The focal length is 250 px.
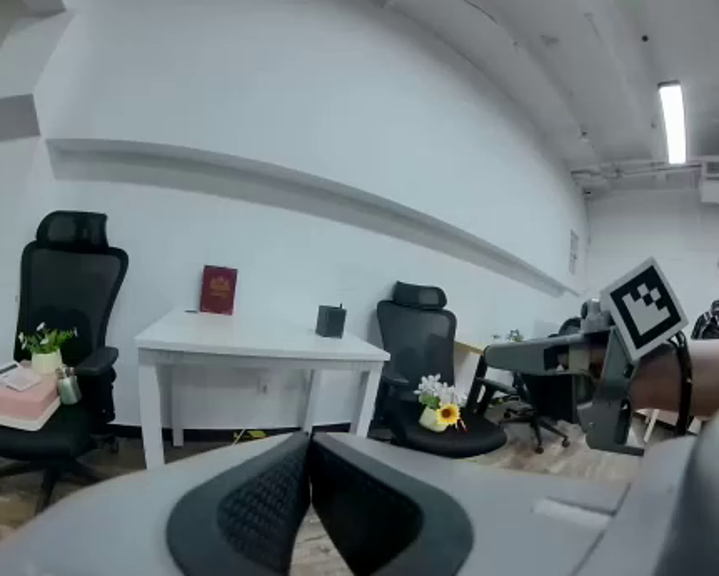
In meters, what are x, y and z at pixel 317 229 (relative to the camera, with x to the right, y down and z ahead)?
(-0.219, -0.320, 1.343)

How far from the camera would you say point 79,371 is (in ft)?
1.313

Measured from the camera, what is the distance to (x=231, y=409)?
1.142 meters

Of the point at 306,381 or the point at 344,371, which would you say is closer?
the point at 306,381

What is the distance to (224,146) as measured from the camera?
933 millimetres

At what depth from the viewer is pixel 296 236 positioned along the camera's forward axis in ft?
4.207

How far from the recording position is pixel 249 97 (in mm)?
968

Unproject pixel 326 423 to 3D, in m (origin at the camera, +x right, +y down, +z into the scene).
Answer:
(-0.190, 0.856, 1.449)

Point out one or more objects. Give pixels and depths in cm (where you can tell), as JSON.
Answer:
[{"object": "red book", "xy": [219, 291], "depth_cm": 104.5}, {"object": "small dark pen holder", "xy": [331, 321], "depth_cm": 96.9}, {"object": "white table", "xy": [262, 341]}]

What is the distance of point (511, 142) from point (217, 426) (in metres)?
3.200

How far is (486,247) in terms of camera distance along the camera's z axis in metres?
2.055

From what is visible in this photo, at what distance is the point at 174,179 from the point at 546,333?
370.5 centimetres

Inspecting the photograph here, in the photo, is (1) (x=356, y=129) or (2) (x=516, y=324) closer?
(1) (x=356, y=129)

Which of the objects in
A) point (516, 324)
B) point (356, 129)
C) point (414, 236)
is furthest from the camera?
point (516, 324)

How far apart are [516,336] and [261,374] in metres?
1.592

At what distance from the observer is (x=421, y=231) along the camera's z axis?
172.5 centimetres

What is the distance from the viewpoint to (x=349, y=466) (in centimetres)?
7.7

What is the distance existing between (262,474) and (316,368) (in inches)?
28.55
